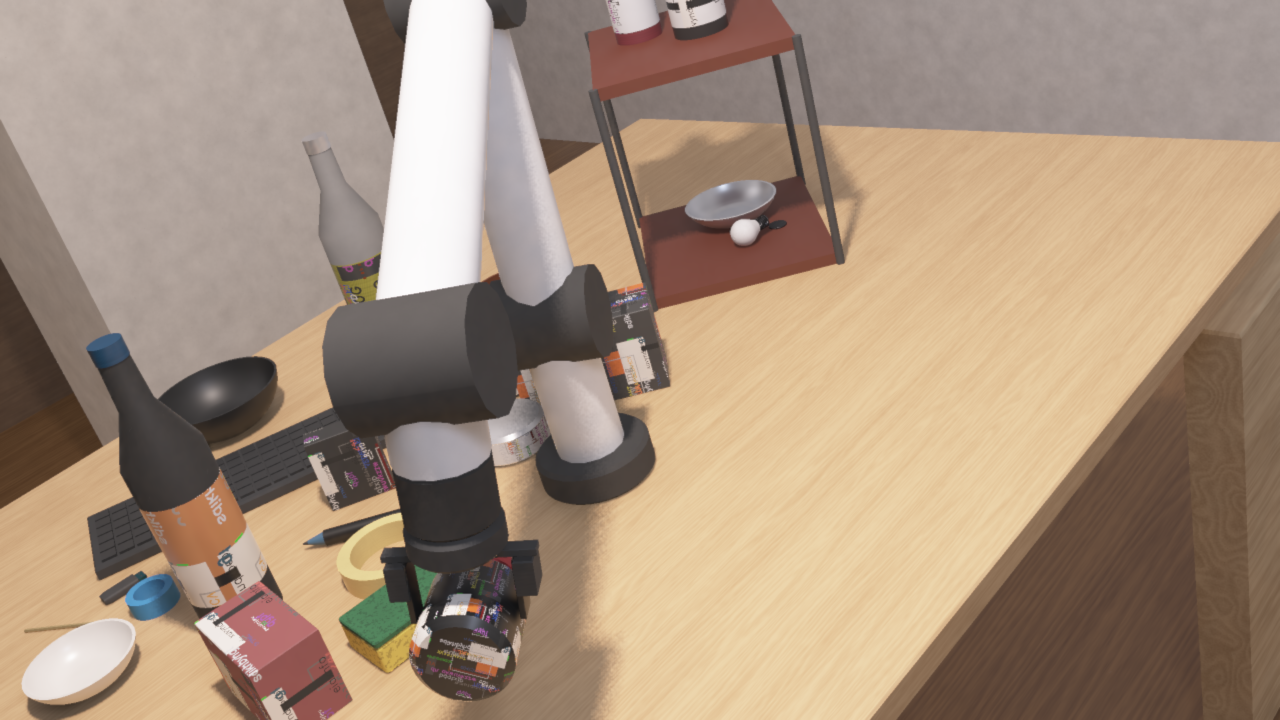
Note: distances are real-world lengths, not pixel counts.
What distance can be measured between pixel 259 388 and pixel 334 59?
150.0cm

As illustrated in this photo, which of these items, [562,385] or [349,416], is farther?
[562,385]

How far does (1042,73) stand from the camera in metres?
3.59

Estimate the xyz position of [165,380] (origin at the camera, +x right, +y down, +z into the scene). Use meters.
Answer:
(-1.022, 0.044, 2.708)

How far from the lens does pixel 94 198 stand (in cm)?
253.7

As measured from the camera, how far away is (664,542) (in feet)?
3.70

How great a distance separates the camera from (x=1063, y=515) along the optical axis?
7.969 feet

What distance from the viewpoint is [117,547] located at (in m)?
1.34

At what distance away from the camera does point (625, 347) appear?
1341 millimetres

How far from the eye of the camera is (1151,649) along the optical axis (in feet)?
6.84

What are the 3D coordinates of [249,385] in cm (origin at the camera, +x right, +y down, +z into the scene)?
(-49.7, 3.2, 159.9)

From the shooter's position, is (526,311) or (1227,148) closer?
(526,311)

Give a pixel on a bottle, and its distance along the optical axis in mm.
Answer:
(179, 488), 1091 mm

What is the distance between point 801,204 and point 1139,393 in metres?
0.61

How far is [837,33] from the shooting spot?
4.02 meters

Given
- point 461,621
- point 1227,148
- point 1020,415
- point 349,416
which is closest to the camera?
point 349,416

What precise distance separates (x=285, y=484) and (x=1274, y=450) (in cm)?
128.1

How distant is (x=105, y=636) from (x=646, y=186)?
103.3cm
